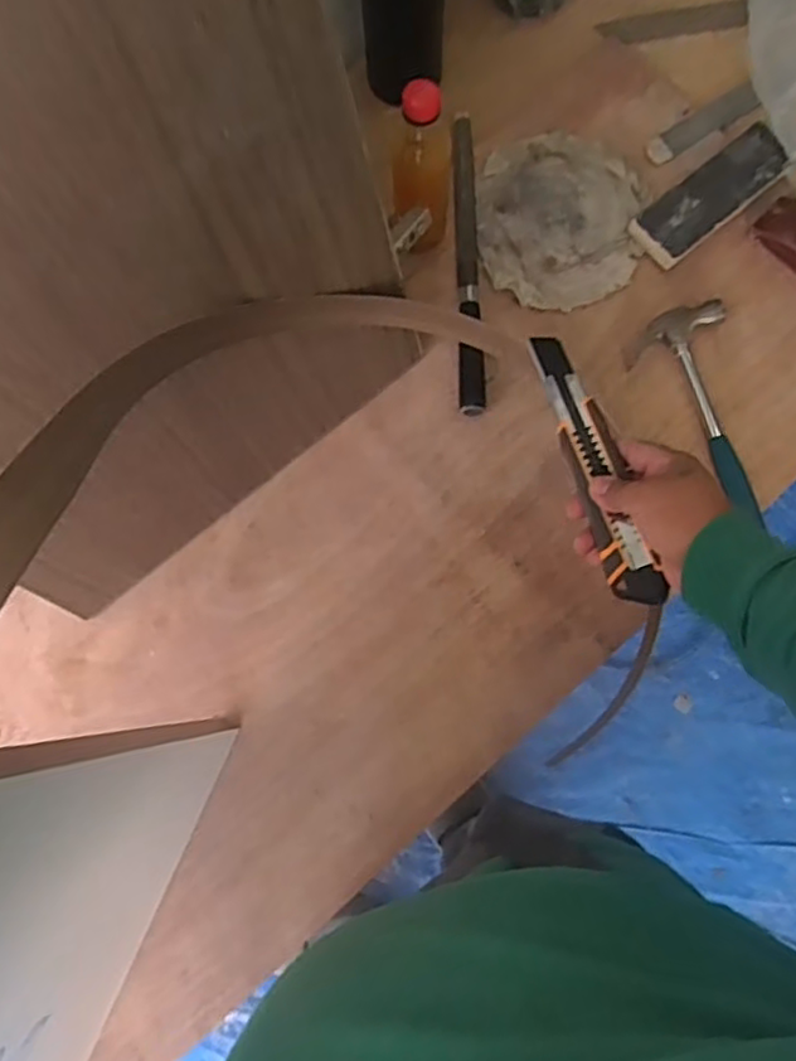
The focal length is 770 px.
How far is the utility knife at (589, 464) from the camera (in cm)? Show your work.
Opposite edges: (553, 337), (646, 606)
Physical size parallel to the image plane ≈ 21.8 cm
Apparent size = √((646 - 553)² + (606 - 337)²) = 285 px
Depth = focal length · physical size / apparent size = 770 · 21.8 / 285 = 58.9 cm
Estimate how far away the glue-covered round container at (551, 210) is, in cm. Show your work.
Opposite edges: (560, 131), (560, 312)
Physical size parallel to the image plane ≈ 18.0 cm
Apparent size = 312 - 131 = 181 px
Depth = focal length · physical size / apparent size = 770 · 18.0 / 181 = 76.6 cm
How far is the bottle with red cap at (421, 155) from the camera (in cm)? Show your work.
Opposite edges: (421, 78), (421, 251)
Physical size parallel to the image plane ≈ 15.4 cm
Apparent size = 251 - 78 = 173 px
Depth = focal length · physical size / apparent size = 770 · 15.4 / 173 = 68.5 cm
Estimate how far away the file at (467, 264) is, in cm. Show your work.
Opposite edges: (459, 116), (474, 416)
Physical size parallel to the image plane ≈ 29.4 cm
Apparent size = √((474 - 459)² + (416 - 116)²) = 300 px
Depth = focal length · physical size / apparent size = 770 · 29.4 / 300 = 75.5 cm
